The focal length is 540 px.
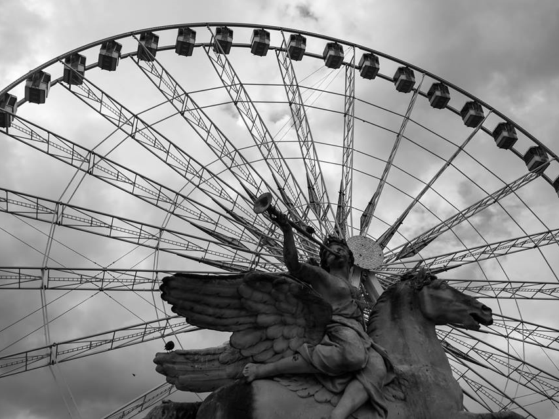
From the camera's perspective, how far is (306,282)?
5680mm

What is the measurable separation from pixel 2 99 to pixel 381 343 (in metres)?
14.0

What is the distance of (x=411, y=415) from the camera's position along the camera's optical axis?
16.4ft

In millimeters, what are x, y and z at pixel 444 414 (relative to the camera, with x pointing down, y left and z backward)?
(1867, -1499, -4921)

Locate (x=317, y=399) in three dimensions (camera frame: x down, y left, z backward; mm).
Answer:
(1772, -358, -5030)

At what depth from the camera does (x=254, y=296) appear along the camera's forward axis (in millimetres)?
5343

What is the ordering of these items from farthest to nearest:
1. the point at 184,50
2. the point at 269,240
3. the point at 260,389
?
the point at 184,50 → the point at 269,240 → the point at 260,389

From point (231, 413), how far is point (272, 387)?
1.46 ft

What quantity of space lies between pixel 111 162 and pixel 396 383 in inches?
490

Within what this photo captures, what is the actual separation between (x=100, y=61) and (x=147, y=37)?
1.79 meters

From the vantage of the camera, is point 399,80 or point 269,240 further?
point 399,80

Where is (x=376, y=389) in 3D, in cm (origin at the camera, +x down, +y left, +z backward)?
(167, -91, -502)

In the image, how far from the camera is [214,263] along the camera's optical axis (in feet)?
50.6

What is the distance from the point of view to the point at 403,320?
5.68m

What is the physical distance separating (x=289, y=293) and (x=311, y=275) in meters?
0.47

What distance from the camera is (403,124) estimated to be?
805 inches

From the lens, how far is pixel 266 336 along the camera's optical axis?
538cm

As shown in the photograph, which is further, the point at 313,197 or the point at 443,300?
the point at 313,197

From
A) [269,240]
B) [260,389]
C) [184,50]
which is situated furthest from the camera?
[184,50]

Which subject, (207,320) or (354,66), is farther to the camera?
(354,66)

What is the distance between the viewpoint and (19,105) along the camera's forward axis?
15923 millimetres

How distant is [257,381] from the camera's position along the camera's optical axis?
511 cm

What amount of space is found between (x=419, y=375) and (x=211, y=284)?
2197 millimetres
